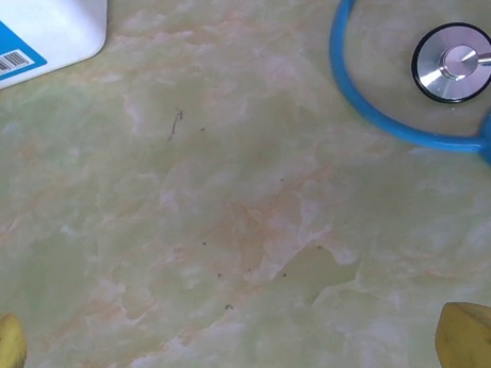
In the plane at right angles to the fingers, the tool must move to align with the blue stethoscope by 13.1 cm to the right and 3.0 cm up.
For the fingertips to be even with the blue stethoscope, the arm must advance 16.7 cm.
